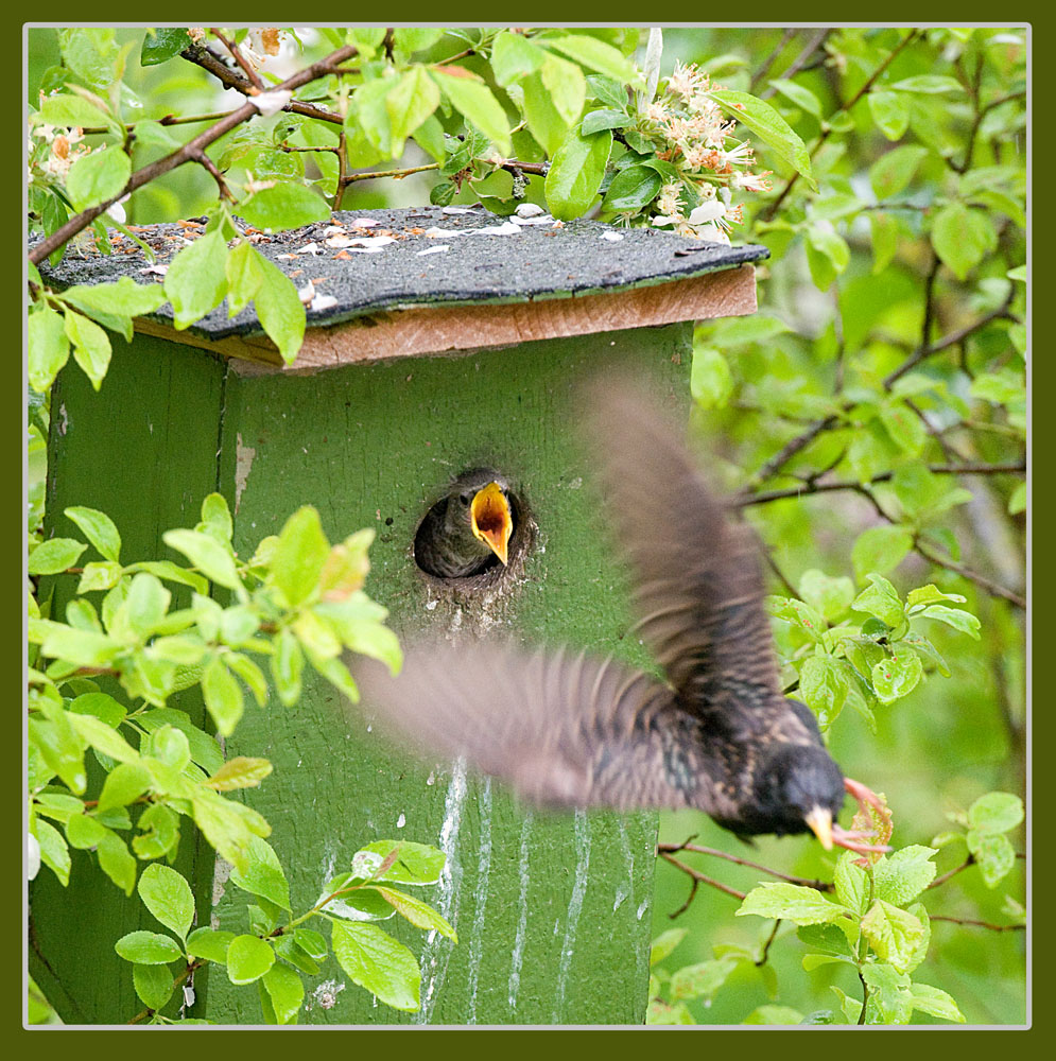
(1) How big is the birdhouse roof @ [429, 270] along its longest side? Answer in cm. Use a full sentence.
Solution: The longest visible dimension of the birdhouse roof @ [429, 270] is 27.4 centimeters.
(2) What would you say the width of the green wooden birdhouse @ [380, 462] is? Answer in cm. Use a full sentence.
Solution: The real-world width of the green wooden birdhouse @ [380, 462] is close to 22.4 centimeters.
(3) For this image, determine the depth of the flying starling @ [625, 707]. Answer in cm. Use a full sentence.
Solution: The distance between the lens and the flying starling @ [625, 707] is 77.9 centimeters.
